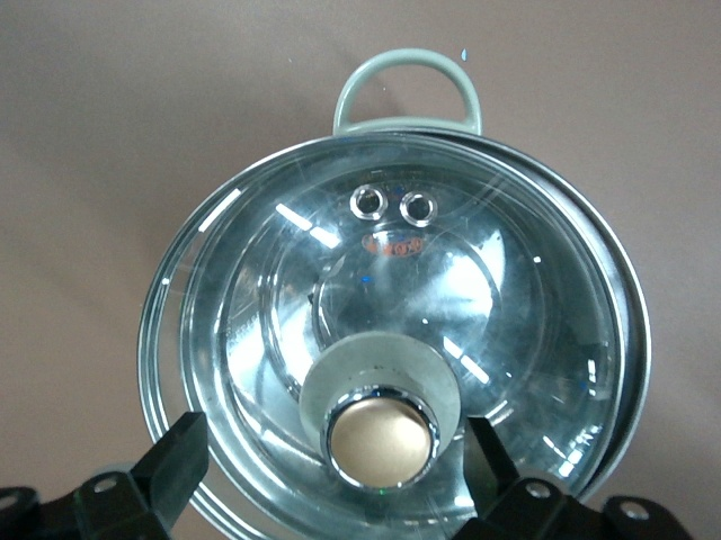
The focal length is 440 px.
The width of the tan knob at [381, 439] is 3.7 centimeters.
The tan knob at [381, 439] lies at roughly 15.8 centimeters from the camera.
